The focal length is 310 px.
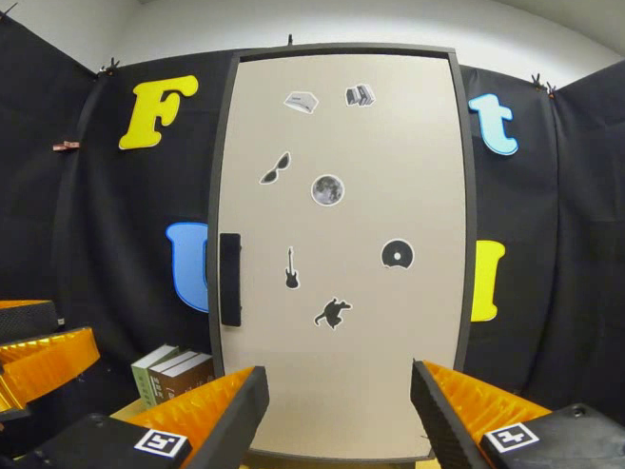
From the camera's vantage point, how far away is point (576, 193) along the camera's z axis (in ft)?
2.60

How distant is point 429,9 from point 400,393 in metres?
1.66

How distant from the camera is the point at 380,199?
411mm

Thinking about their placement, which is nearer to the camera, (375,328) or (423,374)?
(423,374)

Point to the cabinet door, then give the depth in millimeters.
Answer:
(341, 262), 419 millimeters

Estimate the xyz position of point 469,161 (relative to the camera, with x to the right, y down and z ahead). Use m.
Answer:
(0.225, -0.120, 0.385)

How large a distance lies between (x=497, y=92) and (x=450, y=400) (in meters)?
1.27

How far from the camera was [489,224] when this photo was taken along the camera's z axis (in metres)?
0.89

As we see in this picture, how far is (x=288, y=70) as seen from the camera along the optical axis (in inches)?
17.60

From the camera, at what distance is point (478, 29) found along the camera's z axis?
976mm

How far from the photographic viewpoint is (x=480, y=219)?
0.89m

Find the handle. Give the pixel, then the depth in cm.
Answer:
[230, 281], 42.1 cm

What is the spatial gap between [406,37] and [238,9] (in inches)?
30.14

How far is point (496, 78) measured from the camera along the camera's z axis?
919 millimetres

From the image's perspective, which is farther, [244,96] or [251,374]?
[244,96]

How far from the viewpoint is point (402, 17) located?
988 millimetres

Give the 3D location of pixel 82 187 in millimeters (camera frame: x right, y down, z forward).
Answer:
(-868, -190, 891)

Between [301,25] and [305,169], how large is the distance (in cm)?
103.3

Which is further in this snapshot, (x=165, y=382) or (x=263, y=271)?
(x=165, y=382)
